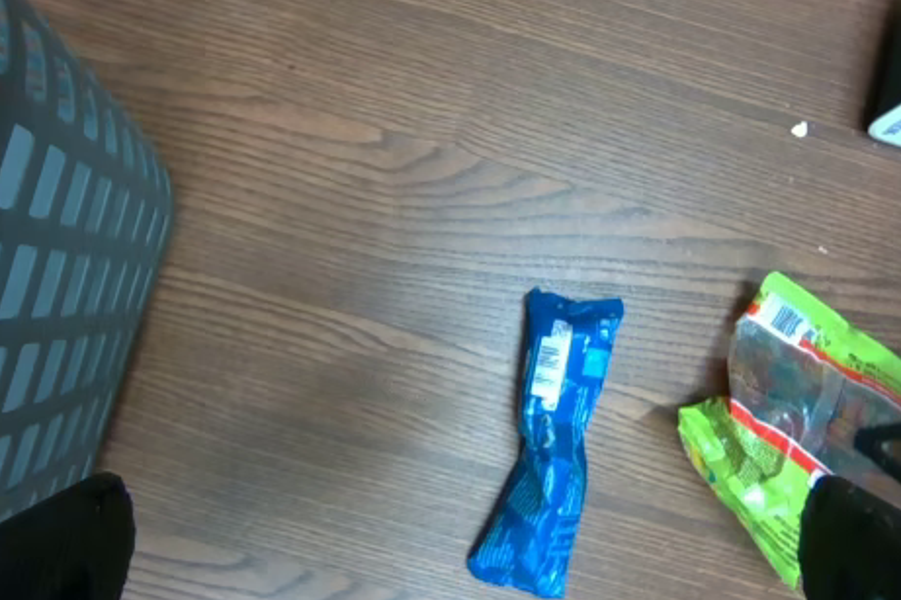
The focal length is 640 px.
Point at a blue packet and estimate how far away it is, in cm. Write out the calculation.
Pixel: (522, 552)
Edge pixels: (514, 587), (574, 302)
Apparent size = sqrt((574 - 514)**2 + (587 - 302)**2) = 291 px
True size ~ 18.0 cm
Depth = focal length * true size / apparent size = 640 * 18.0 / 291 = 39.6 cm
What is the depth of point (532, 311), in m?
0.404
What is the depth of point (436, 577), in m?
0.406
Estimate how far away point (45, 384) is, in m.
0.267
